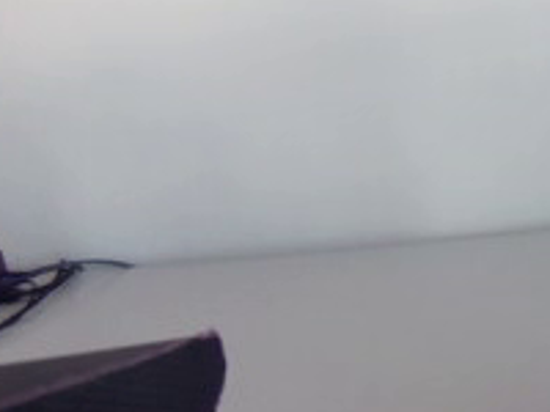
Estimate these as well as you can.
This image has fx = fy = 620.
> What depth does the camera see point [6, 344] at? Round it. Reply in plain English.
Point [6, 344] sits 0.68 m from the camera.
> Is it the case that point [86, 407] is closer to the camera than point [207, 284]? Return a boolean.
true
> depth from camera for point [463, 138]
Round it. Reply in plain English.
Relative to the camera, point [463, 138] sits at a depth of 0.75 m.
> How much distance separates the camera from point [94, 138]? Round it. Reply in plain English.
From the lens, point [94, 138] is about 0.82 m away.
